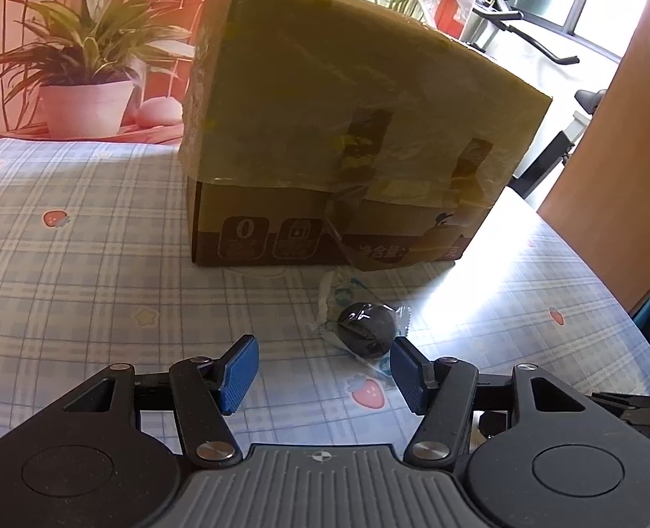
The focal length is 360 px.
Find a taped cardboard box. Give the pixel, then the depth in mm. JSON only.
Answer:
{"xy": [354, 123], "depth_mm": 228}

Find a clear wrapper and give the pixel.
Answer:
(368, 330)

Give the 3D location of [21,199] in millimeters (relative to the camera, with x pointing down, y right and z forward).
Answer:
(-62, -306, 265)

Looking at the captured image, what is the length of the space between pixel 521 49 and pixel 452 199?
149.5 cm

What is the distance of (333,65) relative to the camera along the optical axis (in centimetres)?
19.4

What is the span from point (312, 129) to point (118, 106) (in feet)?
1.235

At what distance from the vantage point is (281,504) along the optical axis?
1.86 inches

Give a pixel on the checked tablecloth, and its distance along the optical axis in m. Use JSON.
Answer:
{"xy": [61, 293], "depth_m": 0.219}

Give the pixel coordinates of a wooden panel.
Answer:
(646, 123)

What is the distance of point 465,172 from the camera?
0.972 ft

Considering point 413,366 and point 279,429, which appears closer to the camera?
point 413,366

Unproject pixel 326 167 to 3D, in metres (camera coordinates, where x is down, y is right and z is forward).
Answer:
(-0.067, 0.001, 0.247)

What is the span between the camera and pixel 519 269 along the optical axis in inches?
17.32

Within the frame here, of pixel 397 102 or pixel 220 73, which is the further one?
pixel 397 102

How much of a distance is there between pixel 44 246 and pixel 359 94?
0.917 ft

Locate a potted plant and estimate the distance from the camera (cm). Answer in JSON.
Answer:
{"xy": [86, 108], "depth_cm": 39.0}

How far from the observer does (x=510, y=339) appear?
332 mm

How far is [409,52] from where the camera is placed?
200 millimetres

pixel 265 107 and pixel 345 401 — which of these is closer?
pixel 265 107

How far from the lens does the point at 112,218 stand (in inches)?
11.44

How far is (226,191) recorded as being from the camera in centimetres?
23.7

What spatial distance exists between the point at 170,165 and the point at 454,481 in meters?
0.411
